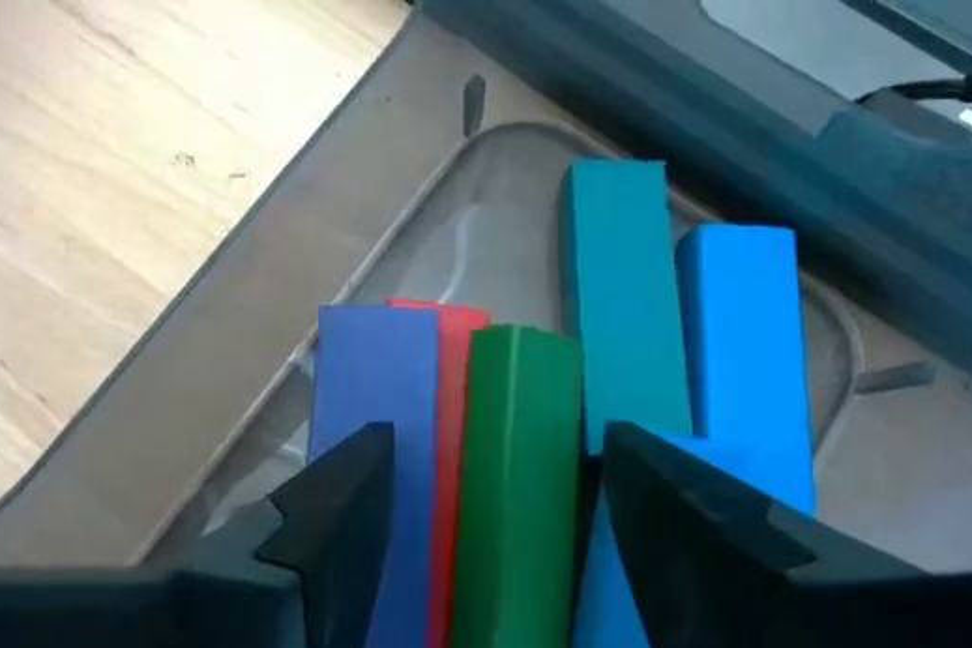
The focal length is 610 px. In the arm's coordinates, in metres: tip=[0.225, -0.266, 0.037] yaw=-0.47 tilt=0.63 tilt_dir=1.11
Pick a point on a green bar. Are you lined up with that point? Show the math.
Green bar: at (521, 491)
Where the gripper would land if lowered straight down: (497, 444)
Error right in the image ≈ 0.004 m
Error up in the image ≈ -0.008 m
Image right, in the arm's axes = (cos(yaw), sin(yaw)) = (cos(-0.47), sin(-0.47)) = (0.892, -0.453)
Image up, in the arm's axes = (-sin(yaw), cos(yaw)) = (0.453, 0.892)
Move = error right × image right + error up × image up = 0.004 × (0.892, -0.453) + (-0.008) × (0.453, 0.892) = (0.000, -0.009) m
New position = tip + move = (0.225, -0.266) + (0.000, -0.009) = (0.225, -0.275) m
Length of the move = √(0.000² + (-0.009)²) = 0.009 m
Lined up (within 0.02 m)? 0.009 < 0.02, so yes
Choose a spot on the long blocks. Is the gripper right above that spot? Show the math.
Long blocks: at (626, 298)
Where the gripper would land if lowered straight down: (497, 444)
Error right in the image ≈ 0.032 m
Error up in the image ≈ 0.035 m
Image right, in the arm's axes = (cos(yaw), sin(yaw)) = (cos(-0.47), sin(-0.47)) = (0.892, -0.453)
Image up, in the arm's axes = (-sin(yaw), cos(yaw)) = (0.453, 0.892)
Move = error right × image right + error up × image up = 0.032 × (0.892, -0.453) + 0.035 × (0.453, 0.892) = (0.044, 0.017) m
New position = tip + move = (0.225, -0.266) + (0.044, 0.017) = (0.269, -0.249) m
Length of the move = √(0.044² + 0.017²) = 0.047 m
Lined up (within 0.02 m)? 0.047 ≥ 0.02, so no
